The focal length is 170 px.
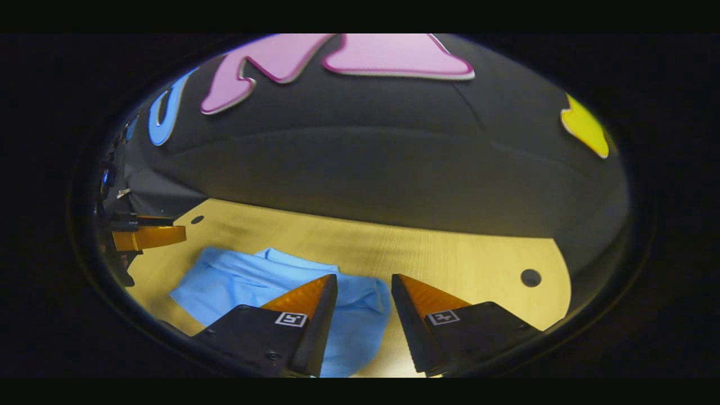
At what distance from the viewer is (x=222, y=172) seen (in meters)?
0.305

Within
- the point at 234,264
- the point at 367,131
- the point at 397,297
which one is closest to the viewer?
the point at 397,297

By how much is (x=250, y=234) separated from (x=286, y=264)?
15.3 centimetres

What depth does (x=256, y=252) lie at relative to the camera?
11.32 inches

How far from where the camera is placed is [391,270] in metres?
0.261

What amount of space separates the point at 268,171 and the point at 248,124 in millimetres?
122

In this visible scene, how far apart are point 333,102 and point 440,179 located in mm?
190

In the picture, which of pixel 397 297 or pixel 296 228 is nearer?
pixel 397 297

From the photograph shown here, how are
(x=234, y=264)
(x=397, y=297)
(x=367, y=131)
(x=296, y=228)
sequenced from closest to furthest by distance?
(x=397, y=297) → (x=367, y=131) → (x=234, y=264) → (x=296, y=228)

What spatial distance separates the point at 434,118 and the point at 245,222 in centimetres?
46.4

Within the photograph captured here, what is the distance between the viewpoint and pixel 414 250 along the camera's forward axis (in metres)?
0.296

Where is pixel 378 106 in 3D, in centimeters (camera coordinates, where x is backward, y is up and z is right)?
(-15.4, 14.4, 2.1)

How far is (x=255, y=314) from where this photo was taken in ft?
0.198

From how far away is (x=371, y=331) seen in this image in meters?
0.172

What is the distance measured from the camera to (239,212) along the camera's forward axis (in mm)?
399

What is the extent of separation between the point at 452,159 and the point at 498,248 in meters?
0.265

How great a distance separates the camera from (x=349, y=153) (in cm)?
22.4

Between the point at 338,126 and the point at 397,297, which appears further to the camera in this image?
the point at 338,126

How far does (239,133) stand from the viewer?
20.1cm

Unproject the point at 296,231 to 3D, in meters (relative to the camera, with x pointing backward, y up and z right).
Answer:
(-0.342, -0.037, -0.136)

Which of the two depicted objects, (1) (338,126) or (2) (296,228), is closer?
(1) (338,126)

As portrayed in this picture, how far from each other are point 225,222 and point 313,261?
1.054ft

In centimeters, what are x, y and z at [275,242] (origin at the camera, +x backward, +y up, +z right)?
(-31.5, -6.1, -17.3)
